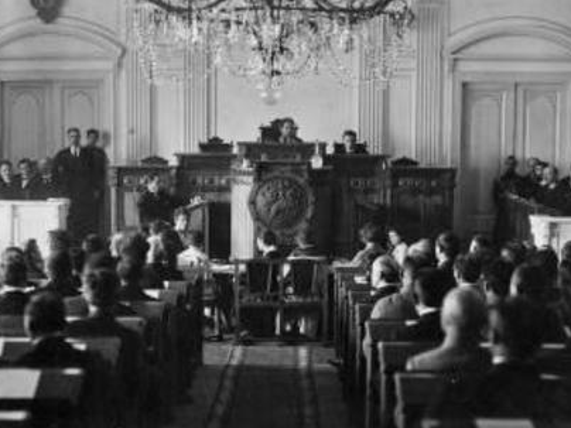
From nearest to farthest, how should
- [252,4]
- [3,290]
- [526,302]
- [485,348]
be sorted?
1. [526,302]
2. [485,348]
3. [3,290]
4. [252,4]

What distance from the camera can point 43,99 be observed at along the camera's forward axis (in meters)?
16.9

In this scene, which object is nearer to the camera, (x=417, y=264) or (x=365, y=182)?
(x=417, y=264)

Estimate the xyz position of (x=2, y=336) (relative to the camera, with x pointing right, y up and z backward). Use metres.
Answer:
(-1.41, -0.61, -5.95)

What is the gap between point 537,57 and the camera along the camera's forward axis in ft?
54.7

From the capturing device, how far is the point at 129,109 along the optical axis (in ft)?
54.9

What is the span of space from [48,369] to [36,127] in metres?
12.7

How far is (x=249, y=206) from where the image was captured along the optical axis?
1303cm

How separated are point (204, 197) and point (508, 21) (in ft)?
16.8

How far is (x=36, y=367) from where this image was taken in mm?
4915

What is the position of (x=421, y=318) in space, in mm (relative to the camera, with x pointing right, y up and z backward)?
(681, -522, -5992)

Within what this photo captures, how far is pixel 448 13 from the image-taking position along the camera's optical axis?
1671 centimetres

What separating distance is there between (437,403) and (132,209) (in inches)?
430

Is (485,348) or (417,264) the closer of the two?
(485,348)

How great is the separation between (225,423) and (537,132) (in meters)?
10.5

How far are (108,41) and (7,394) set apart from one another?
12732 mm

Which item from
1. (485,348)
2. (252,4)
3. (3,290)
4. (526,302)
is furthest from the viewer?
(252,4)

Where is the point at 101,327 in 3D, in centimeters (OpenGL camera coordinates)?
(-90, -55, -585)

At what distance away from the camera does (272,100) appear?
16.6 meters

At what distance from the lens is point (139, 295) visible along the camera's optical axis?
24.3 ft

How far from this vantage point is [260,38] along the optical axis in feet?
33.7

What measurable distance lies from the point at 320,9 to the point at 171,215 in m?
5.00

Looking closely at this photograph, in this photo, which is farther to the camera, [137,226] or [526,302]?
[137,226]
